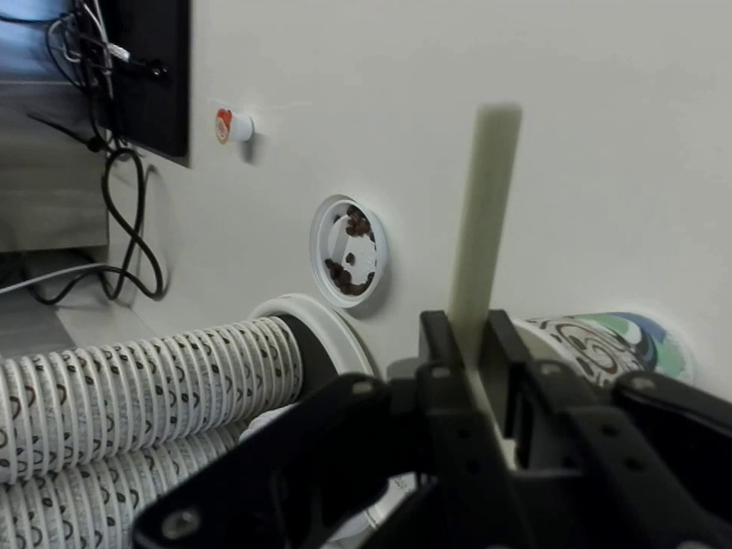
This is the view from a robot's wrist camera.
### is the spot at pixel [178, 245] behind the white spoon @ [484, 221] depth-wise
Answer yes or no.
Yes.

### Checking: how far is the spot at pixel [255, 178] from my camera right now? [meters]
0.61 m.

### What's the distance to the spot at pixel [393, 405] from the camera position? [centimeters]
12 cm.

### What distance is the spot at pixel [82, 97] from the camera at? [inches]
37 in.

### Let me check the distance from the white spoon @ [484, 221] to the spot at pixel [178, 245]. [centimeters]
73 cm.

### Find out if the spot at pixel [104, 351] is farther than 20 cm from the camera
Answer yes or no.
Yes.

